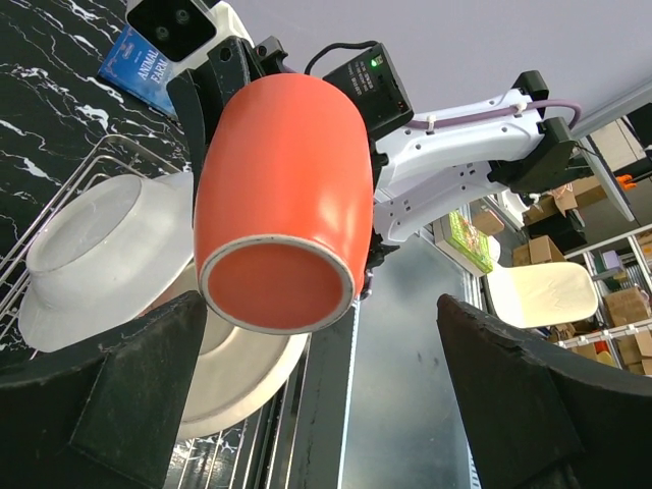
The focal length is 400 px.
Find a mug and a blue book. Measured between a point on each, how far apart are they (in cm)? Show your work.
Mug: at (283, 204), depth ≈ 13.2 cm
Blue book: at (134, 66), depth ≈ 60.6 cm
Gap in the image plane ≈ 38.7 cm
Depth gap = 60.6 − 13.2 = 47.4 cm
Straight-line distance = √(gap in the image plane² + depth gap²) = √(38.7² + 47.4²) = 61.2 cm
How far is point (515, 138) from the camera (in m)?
0.402
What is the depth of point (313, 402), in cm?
58.4
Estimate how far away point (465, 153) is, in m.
0.410
